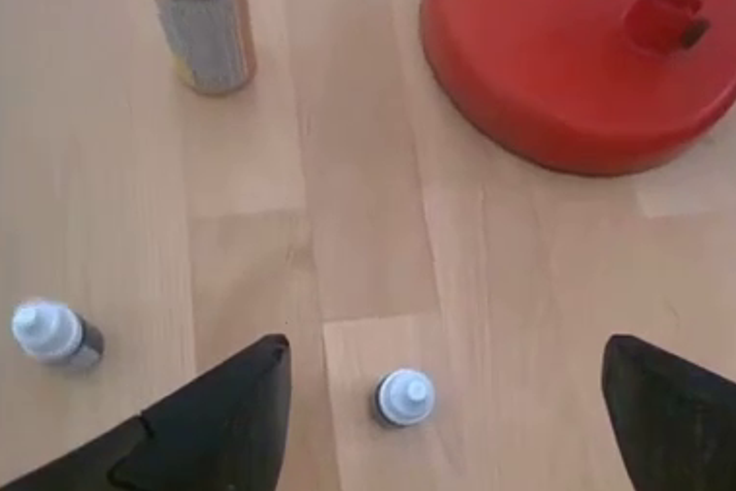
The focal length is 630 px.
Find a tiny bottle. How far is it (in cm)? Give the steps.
Location: (404, 396)
Edge pixels: (373, 398), (434, 398)
Size in pixels = 434 - 373 = 61 px
Physical size ~ 2.1 cm
Depth = focal length * physical size / size in pixels = 630 * 2.1 / 61 = 21.7 cm
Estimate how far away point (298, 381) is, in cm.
23.6
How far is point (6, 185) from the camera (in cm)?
24.4
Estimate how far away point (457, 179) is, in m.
0.27
